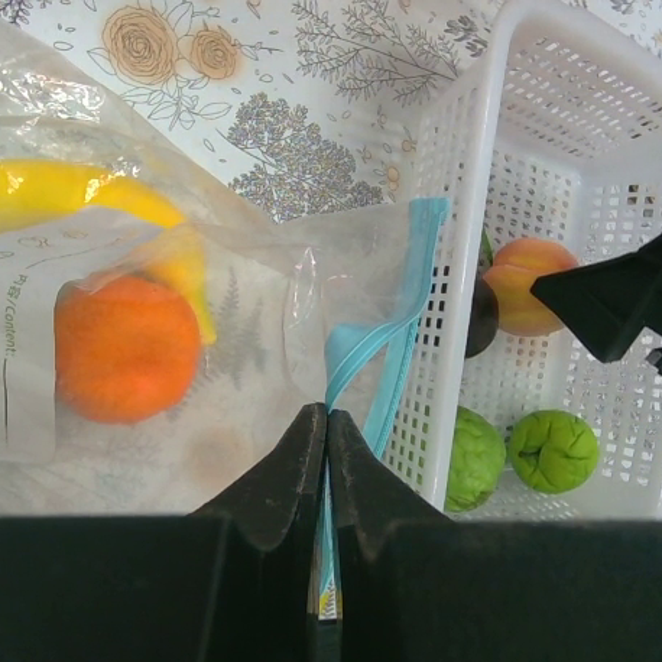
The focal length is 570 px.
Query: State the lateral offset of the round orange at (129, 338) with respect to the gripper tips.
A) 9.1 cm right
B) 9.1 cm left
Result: B) 9.1 cm left
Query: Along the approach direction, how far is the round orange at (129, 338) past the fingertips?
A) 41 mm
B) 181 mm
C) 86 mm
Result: C) 86 mm
